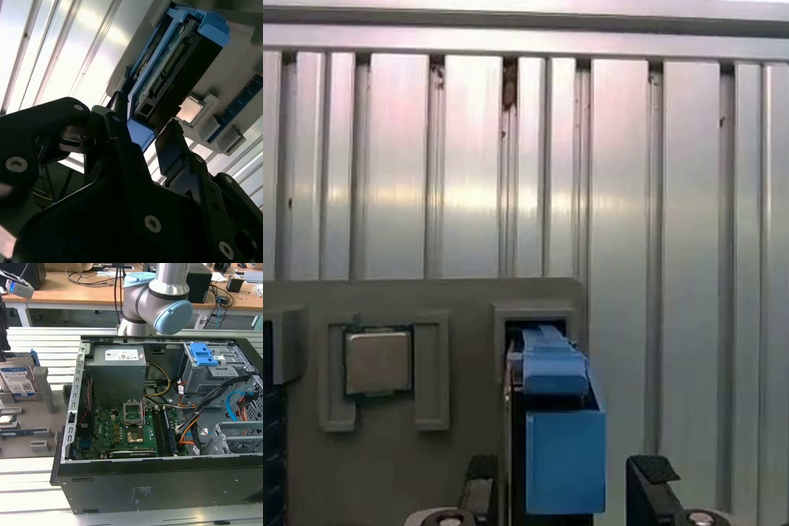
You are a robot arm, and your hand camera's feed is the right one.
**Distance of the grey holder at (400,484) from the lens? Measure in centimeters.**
About 29.5 centimeters.

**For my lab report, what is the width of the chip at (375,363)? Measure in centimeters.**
About 3.3 centimeters.

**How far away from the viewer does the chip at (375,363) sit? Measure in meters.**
About 0.287 meters.

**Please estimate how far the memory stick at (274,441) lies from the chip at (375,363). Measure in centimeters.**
About 6.2 centimeters.

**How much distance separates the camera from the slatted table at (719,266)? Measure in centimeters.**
About 31.6 centimeters.

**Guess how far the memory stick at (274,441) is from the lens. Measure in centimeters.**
About 28.2 centimeters.

